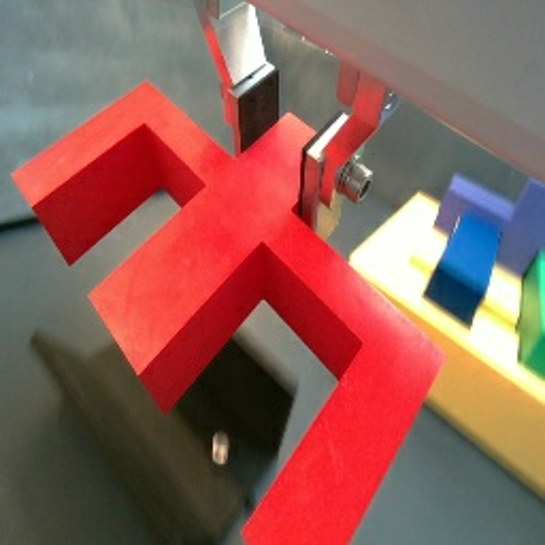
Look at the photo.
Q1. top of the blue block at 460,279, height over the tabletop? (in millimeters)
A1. It reaches 82 mm.

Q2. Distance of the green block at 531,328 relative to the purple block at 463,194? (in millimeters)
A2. Looks like 142 mm.

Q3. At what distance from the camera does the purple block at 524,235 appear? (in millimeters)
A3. 325 mm or so.

